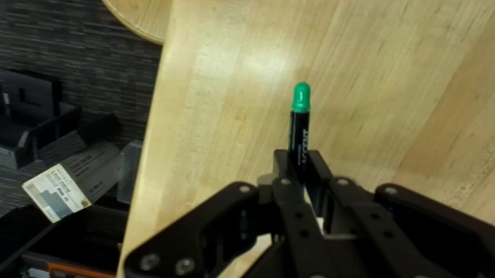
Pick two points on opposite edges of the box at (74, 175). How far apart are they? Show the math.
Physical size ≈ 20.1 cm
Edges: (65, 159), (91, 204)
Apparent size = √((91 - 65)² + (204 - 159)²) = 52 px
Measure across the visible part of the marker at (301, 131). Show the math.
Physical size ≈ 1.0 cm
Edges: (289, 131), (308, 132)
Apparent size = √((308 - 289)² + (132 - 131)²) = 19 px
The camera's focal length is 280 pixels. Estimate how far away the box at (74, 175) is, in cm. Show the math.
Distance from the camera = focal length × physical size / apparent size = 280 × 20.1 / 52 = 108.2 cm
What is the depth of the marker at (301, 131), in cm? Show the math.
Distance from the camera = focal length × physical size / apparent size = 280 × 1.0 / 19 = 14.7 cm
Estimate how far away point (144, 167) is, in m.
0.24
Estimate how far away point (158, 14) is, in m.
0.51
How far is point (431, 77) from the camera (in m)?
0.18
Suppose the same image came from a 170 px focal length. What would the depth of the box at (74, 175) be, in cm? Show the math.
Distance from the camera = focal length × physical size / apparent size = 170 × 20.1 / 52 = 65.7 cm
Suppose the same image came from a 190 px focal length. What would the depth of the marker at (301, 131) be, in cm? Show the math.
Distance from the camera = focal length × physical size / apparent size = 190 × 1.0 / 19 = 10.0 cm
